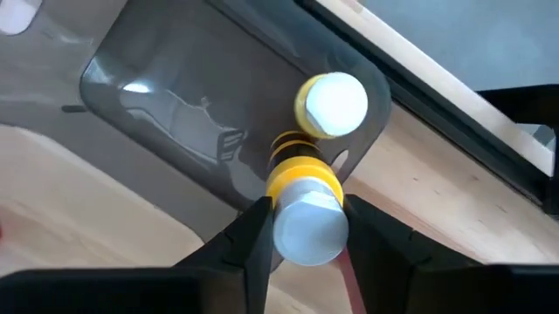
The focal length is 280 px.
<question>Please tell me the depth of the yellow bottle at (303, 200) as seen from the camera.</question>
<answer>Roughly 96 mm.</answer>
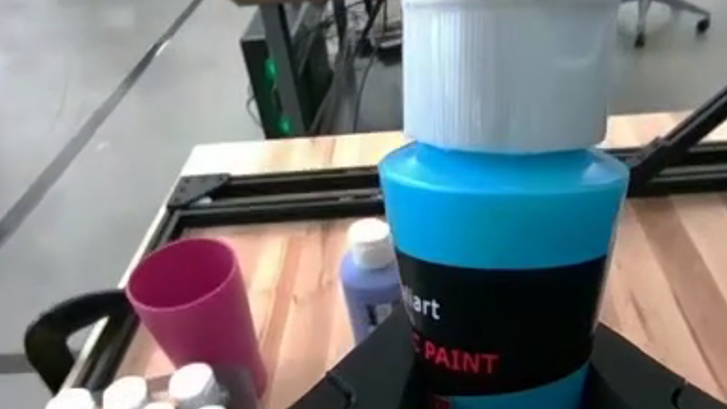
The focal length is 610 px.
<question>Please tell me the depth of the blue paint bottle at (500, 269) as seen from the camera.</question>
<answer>Roughly 69 mm.</answer>
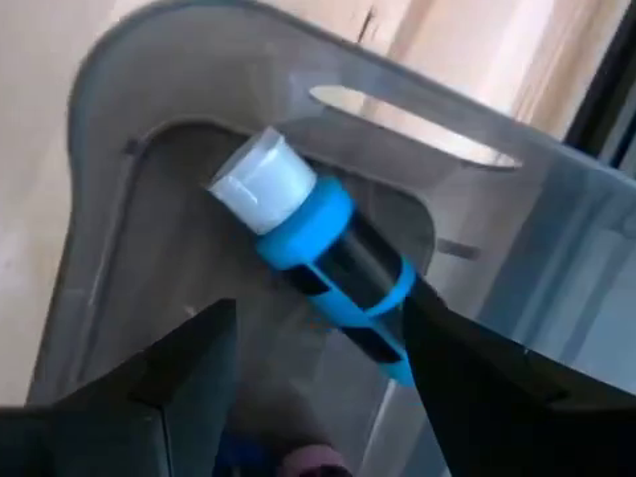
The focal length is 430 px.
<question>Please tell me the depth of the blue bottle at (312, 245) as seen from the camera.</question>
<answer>Roughly 123 mm.</answer>
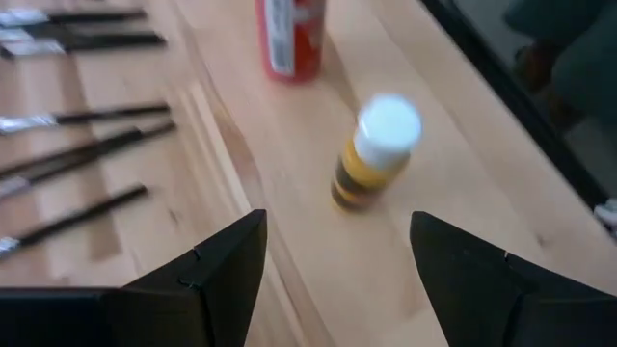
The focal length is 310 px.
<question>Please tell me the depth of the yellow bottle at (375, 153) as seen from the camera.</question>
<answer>Roughly 141 mm.</answer>
